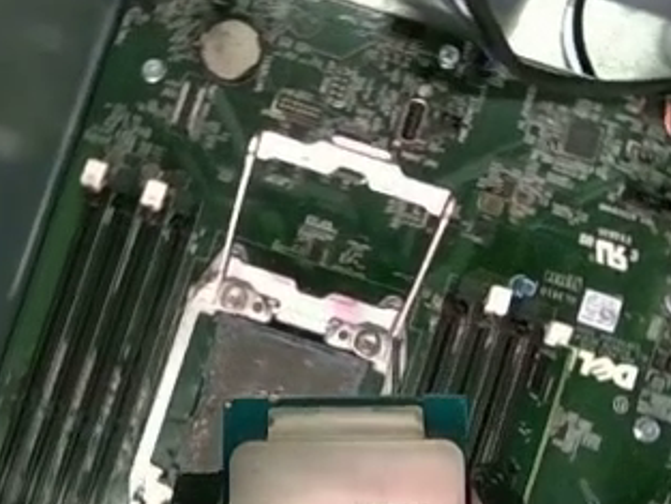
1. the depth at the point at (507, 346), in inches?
About 11.2 inches.
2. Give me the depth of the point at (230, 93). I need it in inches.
About 11.3 inches.
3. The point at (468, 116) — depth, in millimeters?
About 289 millimeters.
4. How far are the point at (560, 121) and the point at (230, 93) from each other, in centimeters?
About 11.3 centimeters.
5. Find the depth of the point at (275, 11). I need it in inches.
About 11.3 inches.
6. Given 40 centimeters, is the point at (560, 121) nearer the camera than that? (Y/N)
Y.
